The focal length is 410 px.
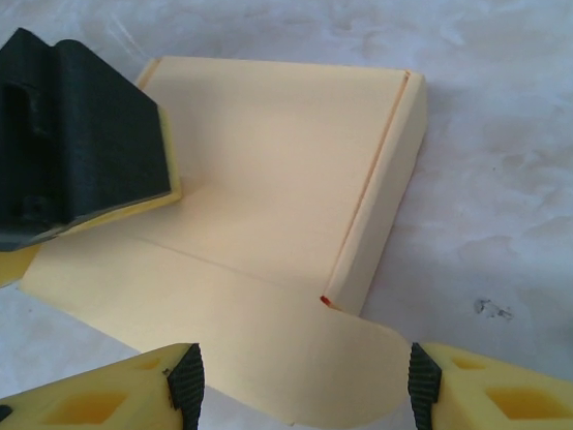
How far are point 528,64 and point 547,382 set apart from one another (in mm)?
179

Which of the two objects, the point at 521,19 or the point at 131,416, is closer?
the point at 131,416

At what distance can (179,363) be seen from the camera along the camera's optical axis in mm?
80

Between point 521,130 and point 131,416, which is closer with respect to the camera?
point 131,416

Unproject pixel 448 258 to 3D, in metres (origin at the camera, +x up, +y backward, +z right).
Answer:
(-0.018, -0.167, 0.068)

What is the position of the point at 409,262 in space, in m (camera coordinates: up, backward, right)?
(-0.020, -0.173, 0.053)

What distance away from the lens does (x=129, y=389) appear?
71 mm

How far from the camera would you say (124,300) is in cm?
16.4

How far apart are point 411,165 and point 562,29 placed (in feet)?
0.36

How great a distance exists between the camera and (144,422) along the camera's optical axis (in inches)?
2.52

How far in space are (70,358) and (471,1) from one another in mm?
290

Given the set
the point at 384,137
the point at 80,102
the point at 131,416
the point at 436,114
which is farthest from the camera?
the point at 436,114

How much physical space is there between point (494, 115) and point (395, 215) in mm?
69

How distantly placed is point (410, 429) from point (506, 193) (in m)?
0.10

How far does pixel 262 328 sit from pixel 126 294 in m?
0.06

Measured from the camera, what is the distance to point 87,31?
1.178 ft

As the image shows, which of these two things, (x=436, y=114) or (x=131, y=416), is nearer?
(x=131, y=416)

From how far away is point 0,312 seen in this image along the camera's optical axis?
24.3cm

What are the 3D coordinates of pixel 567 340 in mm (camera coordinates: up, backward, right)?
(-45, -140, 100)

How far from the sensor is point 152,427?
6.7 cm

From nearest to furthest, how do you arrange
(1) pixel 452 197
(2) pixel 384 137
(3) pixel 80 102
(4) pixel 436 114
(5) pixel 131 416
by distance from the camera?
(5) pixel 131 416 → (3) pixel 80 102 → (2) pixel 384 137 → (1) pixel 452 197 → (4) pixel 436 114

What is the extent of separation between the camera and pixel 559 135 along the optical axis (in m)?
0.17

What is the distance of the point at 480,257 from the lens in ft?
0.54
